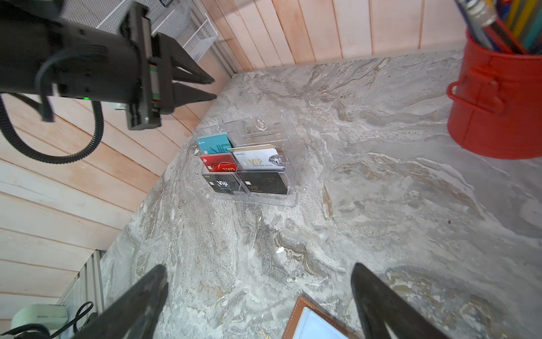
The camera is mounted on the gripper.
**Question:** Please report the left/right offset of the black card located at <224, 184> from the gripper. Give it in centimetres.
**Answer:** left 6.1 centimetres

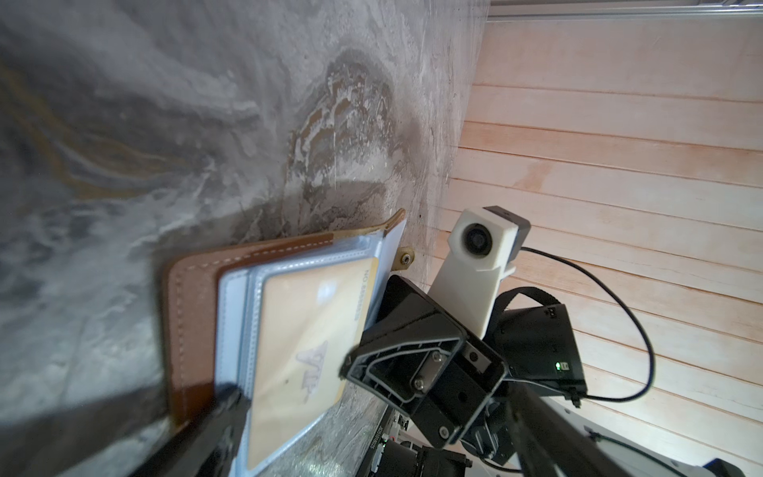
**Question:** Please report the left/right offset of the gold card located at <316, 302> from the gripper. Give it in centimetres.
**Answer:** left 2.1 centimetres

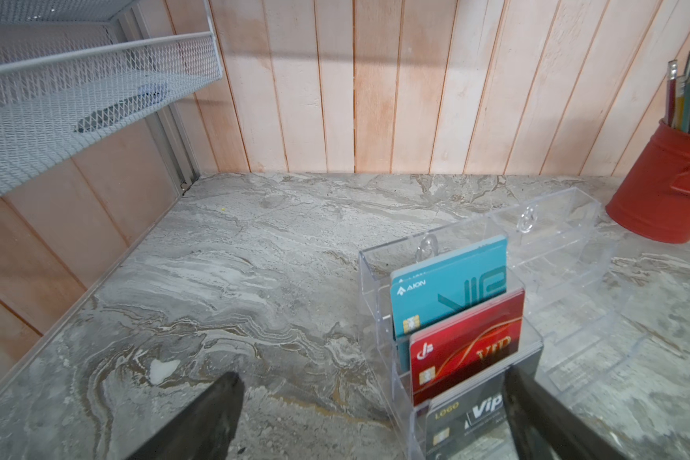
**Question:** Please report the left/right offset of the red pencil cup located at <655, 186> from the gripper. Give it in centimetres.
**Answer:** right 34.4 centimetres

